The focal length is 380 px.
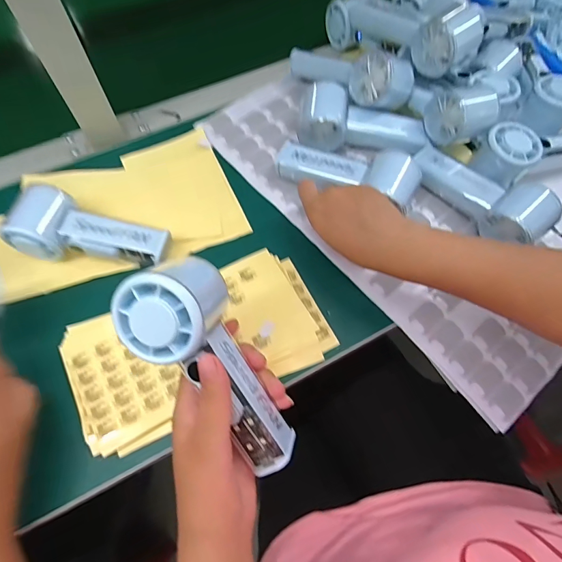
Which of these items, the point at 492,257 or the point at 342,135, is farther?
the point at 342,135

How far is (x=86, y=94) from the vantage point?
404mm

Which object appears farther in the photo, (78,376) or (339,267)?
(339,267)

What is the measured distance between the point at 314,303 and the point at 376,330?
0.215 feet

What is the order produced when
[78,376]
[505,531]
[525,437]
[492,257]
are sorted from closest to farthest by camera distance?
1. [505,531]
2. [492,257]
3. [78,376]
4. [525,437]

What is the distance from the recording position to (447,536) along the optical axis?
0.801 feet

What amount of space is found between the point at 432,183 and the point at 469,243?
0.14m

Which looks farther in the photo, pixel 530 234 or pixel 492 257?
pixel 530 234

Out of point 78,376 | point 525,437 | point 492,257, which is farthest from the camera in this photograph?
point 525,437

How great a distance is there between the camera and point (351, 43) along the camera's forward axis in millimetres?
516

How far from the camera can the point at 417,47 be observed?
1.398 feet

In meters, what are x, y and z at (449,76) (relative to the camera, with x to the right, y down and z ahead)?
(0.206, -0.250, 0.463)

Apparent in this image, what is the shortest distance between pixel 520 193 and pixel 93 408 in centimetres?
47.3

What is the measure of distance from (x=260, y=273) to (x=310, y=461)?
280 millimetres

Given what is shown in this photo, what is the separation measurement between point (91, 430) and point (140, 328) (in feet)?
0.53

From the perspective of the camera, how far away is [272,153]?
0.46 metres

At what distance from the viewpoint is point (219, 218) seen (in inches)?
16.61

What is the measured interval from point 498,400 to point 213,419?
11.10 inches

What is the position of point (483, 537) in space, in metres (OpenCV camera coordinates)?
(0.121, 0.153, 0.227)

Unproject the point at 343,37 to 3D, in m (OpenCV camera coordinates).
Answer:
(0.085, -0.332, 0.518)

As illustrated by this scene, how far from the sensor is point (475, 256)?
31.1 centimetres

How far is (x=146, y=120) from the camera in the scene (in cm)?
47.9

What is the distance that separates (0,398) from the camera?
0.29 metres
